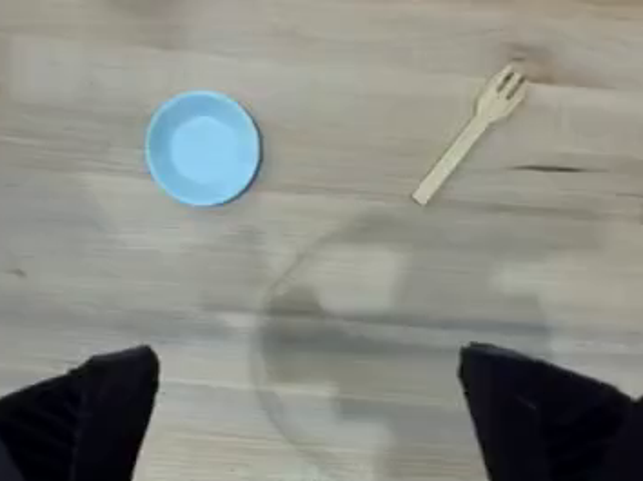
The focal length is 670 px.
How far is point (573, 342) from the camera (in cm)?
48.4
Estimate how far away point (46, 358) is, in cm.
48.6
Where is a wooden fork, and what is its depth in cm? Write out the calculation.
Position in the image: (504, 93)
Endpoints: (420, 183), (523, 72)
Span in the image = √((523 − 420)² + (183 − 72)²) = 151 px
Physical span ≈ 10.3 cm
Distance from the camera = focal length × physical span / span in the image = 670 × 10.3 / 151 = 45.7 cm
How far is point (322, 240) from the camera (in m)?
0.48
